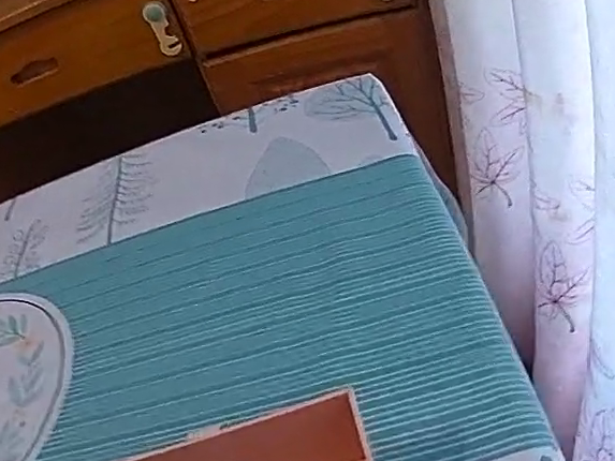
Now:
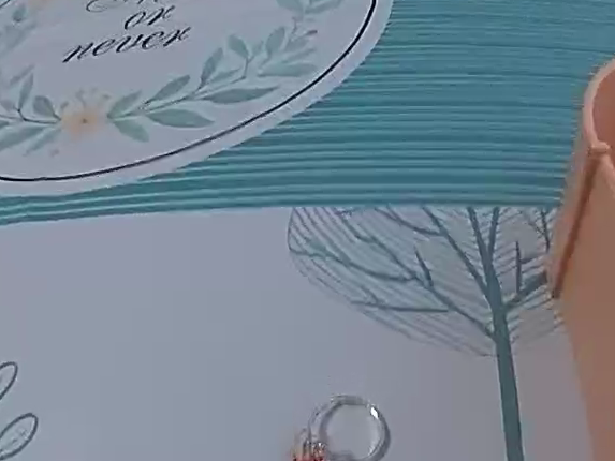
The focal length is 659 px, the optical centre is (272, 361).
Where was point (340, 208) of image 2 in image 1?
out of view
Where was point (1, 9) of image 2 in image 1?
out of view
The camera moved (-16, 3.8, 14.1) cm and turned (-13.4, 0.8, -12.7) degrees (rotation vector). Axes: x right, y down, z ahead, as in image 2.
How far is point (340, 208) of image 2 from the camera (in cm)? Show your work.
Match in image 1: out of view, so can't triangulate
Depth by eye ≈ 17.3 cm
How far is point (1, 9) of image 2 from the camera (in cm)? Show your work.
Match in image 1: out of view, so can't triangulate
Depth by eye ≈ 27.8 cm
